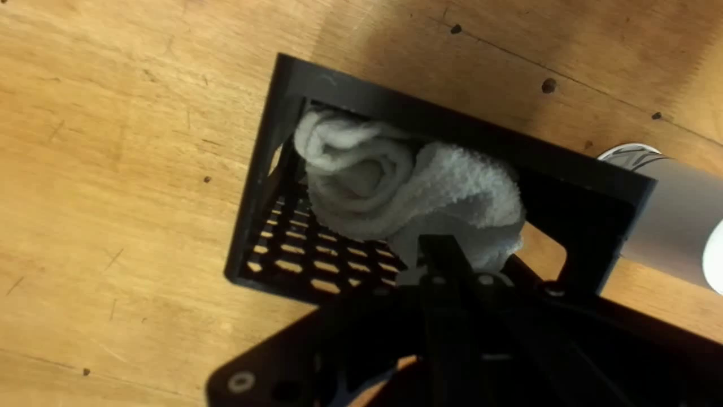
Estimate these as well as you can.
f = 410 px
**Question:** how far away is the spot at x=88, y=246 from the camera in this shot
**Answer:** 0.271 m

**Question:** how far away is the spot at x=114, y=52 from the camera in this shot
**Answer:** 0.241 m

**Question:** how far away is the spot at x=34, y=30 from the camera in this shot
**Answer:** 0.235 m

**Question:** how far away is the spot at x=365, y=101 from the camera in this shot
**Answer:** 0.125 m

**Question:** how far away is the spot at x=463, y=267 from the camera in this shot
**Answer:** 0.138 m

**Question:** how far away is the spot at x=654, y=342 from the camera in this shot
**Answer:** 0.098 m

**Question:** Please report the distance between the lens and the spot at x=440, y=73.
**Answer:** 0.256 m

